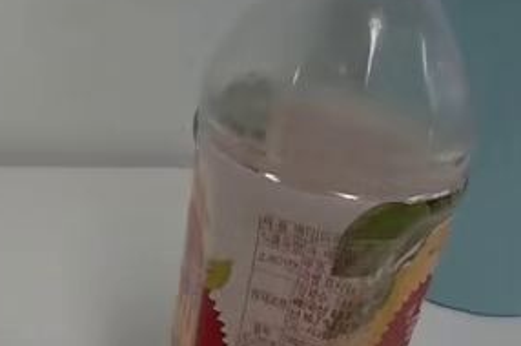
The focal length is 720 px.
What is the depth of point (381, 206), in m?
0.153
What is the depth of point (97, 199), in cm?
39.2
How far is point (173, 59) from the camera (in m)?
0.408
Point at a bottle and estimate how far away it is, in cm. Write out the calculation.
Position in the image: (314, 257)
Edges: (192, 182), (452, 216)
Size in the image = sqrt((452 - 192)^2 + (216 - 182)^2) = 262 px
Actual size: about 6.2 cm
Distance from the camera = focal length * actual size / size in the image = 720 * 6.2 / 262 = 17.0 cm
